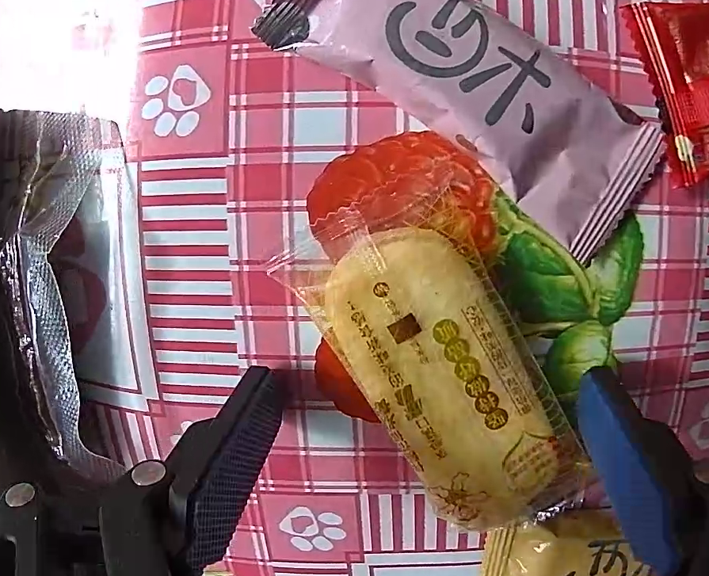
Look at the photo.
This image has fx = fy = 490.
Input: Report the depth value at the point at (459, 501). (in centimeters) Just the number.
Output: 10.5
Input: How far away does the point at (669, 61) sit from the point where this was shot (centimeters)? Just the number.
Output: 8.7
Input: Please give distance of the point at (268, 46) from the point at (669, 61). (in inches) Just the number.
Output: 3.7
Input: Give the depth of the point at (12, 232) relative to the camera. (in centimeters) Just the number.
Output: 10.6
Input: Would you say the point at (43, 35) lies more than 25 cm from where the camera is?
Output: Nope
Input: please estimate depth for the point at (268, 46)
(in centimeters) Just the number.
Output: 9.5
